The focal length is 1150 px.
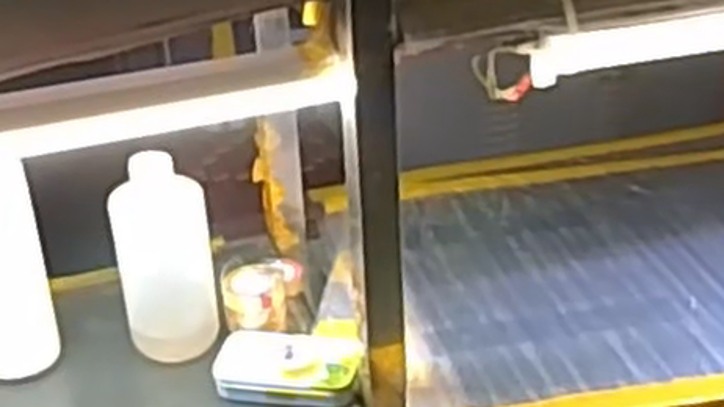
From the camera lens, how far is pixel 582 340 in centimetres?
92.4

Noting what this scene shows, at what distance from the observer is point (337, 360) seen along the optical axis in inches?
35.04

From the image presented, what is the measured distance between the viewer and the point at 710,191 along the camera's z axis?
3.688 ft

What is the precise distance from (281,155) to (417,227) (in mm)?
148

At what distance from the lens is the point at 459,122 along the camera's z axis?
2.08 meters

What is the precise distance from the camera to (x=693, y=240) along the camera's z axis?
105.1cm

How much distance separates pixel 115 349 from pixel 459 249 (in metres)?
0.33

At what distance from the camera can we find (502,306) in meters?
0.98

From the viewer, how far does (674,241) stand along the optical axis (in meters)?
1.05

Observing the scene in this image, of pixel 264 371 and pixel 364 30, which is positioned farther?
pixel 264 371

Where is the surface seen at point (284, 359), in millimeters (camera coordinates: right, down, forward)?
(-60, 121, 891)

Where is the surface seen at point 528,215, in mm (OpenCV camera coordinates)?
(160, 11, 1108)

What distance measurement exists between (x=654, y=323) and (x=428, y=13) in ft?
1.17

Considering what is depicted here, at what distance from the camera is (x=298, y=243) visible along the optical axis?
108.6 cm

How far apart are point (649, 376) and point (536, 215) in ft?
0.87

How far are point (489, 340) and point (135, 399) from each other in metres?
0.30

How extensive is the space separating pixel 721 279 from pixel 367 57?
437mm

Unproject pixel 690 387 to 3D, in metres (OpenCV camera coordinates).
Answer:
(0.246, 0.138, 0.867)

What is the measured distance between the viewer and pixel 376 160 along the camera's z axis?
0.76m
